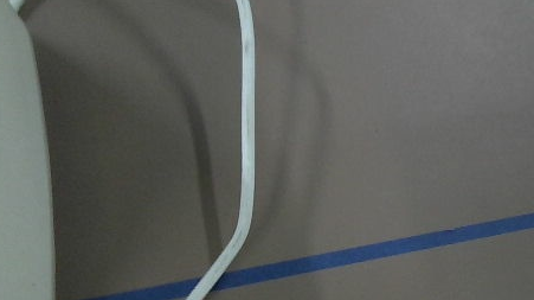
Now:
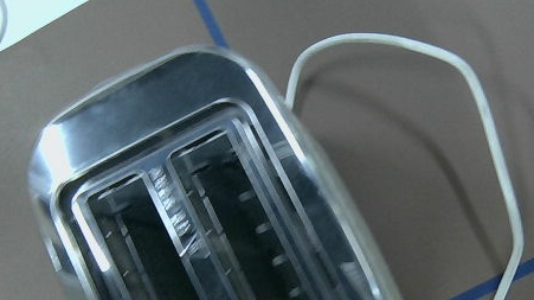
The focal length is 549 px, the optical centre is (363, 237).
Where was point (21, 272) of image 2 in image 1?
out of view
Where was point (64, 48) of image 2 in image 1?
out of view
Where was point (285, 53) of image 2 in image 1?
out of view
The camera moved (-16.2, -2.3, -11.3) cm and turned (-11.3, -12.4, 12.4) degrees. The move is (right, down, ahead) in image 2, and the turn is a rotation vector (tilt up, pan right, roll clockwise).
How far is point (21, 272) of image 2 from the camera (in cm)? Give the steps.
Match in image 1: out of view, so can't triangulate
Depth by eye ≈ 49.6 cm
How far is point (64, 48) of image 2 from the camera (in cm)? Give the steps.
Match in image 1: out of view, so can't triangulate
Depth by eye ≈ 51.0 cm
